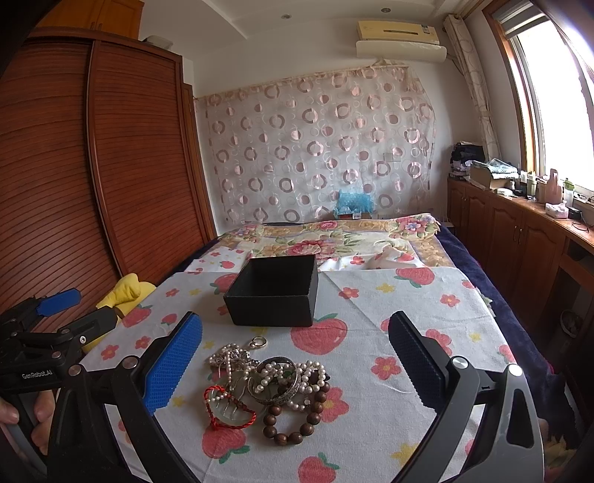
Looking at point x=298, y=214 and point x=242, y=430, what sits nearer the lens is point x=242, y=430.
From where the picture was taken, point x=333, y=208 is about 2.20 meters away.
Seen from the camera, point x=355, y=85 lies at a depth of 1.66 meters.
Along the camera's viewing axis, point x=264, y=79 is 1.79 meters out.
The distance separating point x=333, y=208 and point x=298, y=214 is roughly 0.36 meters.
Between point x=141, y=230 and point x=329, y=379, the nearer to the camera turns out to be point x=329, y=379.
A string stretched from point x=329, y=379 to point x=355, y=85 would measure 2.25 meters.
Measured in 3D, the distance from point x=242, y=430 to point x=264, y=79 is 2.50 meters.
